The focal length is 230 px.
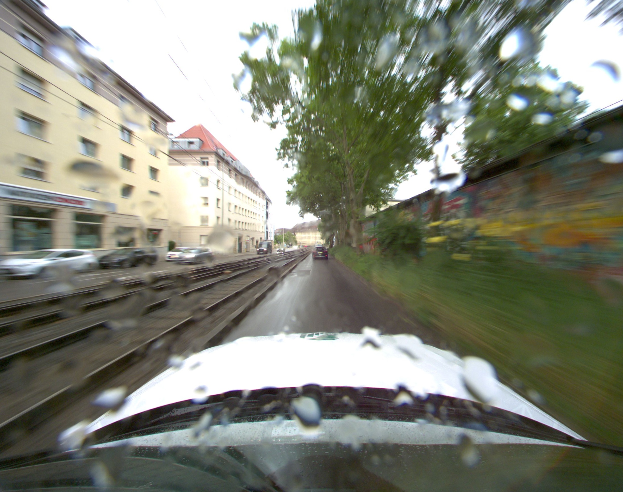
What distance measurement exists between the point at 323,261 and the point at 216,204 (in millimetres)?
23797

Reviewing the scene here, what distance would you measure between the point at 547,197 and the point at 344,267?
10.2 meters

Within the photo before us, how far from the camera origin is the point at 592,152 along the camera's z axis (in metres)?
5.62

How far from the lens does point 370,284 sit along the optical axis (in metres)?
8.41

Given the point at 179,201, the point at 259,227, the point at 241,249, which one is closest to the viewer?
the point at 179,201

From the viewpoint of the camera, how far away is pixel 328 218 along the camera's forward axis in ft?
155

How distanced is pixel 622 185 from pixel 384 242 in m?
5.58

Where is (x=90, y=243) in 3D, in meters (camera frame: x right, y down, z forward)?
(-46.86, -0.24, 48.35)

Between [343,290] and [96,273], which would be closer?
[343,290]

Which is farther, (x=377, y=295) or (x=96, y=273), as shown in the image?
(x=96, y=273)

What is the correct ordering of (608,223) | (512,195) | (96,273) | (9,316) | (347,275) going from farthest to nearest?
(96,273), (347,275), (512,195), (608,223), (9,316)

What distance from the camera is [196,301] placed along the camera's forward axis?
6505 millimetres

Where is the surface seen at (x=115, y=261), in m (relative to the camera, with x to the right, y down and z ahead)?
(-14.16, 1.16, 16.45)

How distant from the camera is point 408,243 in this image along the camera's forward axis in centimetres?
863

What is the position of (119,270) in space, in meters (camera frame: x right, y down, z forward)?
(-12.46, 1.63, 14.81)

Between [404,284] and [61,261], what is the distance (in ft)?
58.2

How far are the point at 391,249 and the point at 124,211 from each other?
85.9 feet

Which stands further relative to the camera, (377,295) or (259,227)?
(259,227)

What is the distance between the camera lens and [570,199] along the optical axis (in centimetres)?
610

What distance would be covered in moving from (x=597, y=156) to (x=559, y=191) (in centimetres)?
105

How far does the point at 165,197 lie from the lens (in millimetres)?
28932

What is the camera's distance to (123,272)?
13.7 m

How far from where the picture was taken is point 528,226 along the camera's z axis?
7282mm
